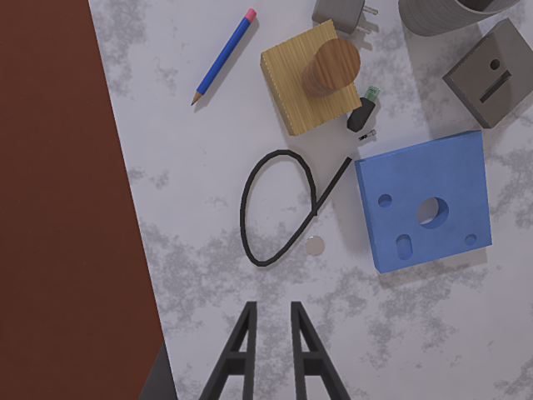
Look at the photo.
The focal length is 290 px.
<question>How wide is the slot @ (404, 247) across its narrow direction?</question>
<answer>approx. 2 cm</answer>
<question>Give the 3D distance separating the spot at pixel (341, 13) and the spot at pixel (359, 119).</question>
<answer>approx. 11 cm</answer>
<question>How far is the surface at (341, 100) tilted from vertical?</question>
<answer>approx. 90 degrees</answer>
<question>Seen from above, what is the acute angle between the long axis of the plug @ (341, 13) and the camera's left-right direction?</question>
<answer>approx. 17 degrees</answer>
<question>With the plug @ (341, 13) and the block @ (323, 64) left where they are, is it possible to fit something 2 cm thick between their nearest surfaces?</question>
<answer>no</answer>
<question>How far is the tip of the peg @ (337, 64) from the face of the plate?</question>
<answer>approx. 6 cm</answer>
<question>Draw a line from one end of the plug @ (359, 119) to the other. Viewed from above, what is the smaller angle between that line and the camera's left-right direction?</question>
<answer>approx. 62 degrees</answer>
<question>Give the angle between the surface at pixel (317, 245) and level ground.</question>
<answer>approx. 0 degrees</answer>
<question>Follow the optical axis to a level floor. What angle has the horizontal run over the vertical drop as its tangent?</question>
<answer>approx. 13 degrees</answer>
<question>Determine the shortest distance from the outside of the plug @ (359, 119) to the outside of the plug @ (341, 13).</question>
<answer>approx. 5 cm</answer>
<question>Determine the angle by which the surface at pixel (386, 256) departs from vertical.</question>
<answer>approx. 90 degrees</answer>
